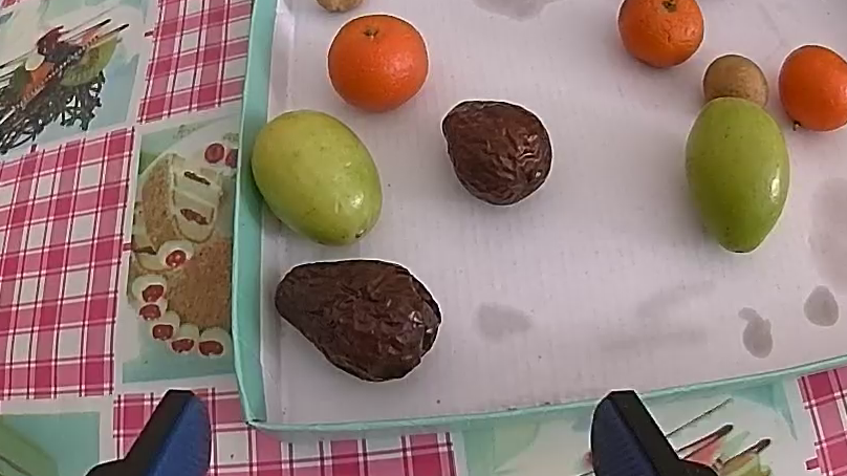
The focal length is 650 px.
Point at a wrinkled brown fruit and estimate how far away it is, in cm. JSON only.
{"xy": [497, 164], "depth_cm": 21.2}
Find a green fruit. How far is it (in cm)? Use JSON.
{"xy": [317, 177], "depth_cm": 21.1}
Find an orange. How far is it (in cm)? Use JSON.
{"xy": [379, 62], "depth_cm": 23.5}
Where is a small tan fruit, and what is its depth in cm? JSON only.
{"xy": [736, 80], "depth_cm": 22.0}
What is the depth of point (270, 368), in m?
0.211
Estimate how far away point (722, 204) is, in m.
0.198
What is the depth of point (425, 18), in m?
0.281
